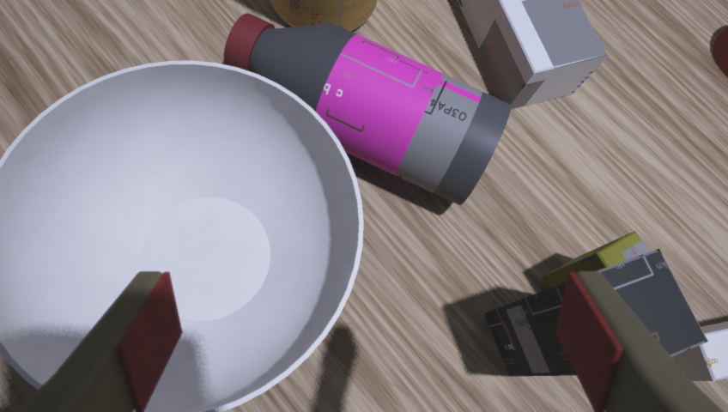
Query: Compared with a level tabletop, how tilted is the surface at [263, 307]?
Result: ~32 degrees
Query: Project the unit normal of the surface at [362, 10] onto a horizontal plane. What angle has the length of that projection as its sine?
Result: ~90 degrees
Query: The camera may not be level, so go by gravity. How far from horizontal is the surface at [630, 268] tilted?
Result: ~0 degrees
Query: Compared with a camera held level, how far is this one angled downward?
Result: ~70 degrees
